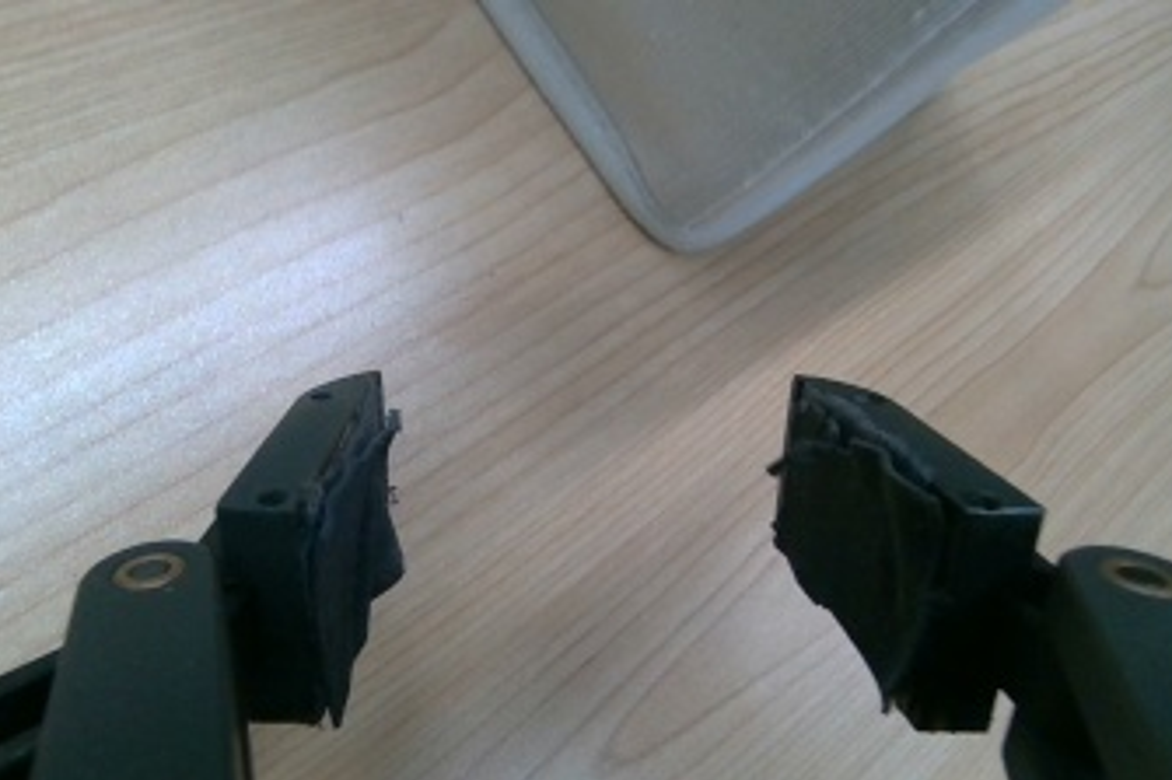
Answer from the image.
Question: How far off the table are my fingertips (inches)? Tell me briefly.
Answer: The tips are 0.9 in up.

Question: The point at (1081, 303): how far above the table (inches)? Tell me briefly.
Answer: Its height is 0.0 in.

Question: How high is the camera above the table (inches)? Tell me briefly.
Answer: The camera is at 5.0 in.

